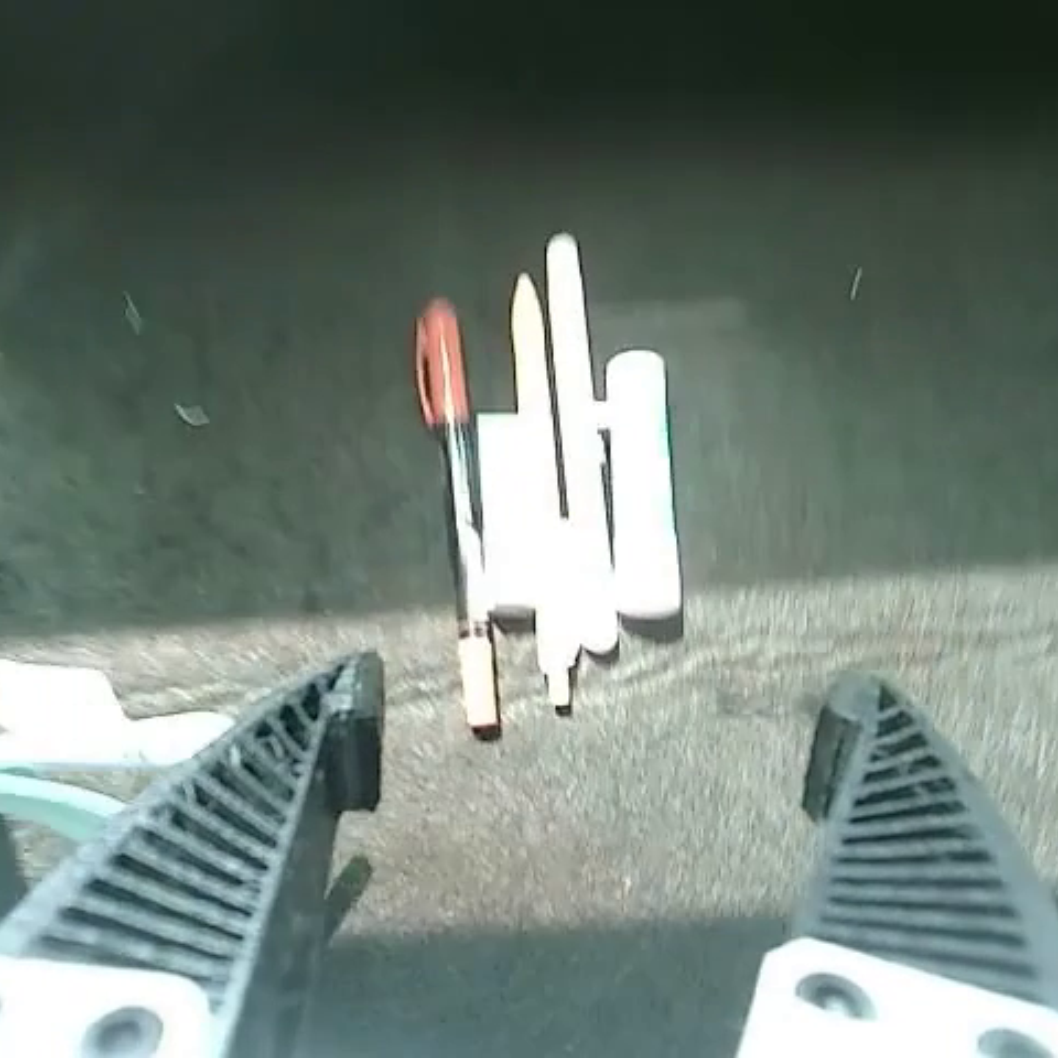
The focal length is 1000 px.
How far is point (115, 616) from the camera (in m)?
0.29
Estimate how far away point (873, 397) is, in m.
0.32
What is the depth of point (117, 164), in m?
0.34
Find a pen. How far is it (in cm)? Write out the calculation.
Position in the image: (441, 380)
Endpoints: (431, 303), (493, 735)
Apparent size = √((493 − 431)² + (735 − 303)²) = 436 px
Physical size ≈ 13.9 cm
Distance = focal length × physical size ÷ apparent size = 1000 × 13.9 ÷ 436 = 31.9 cm
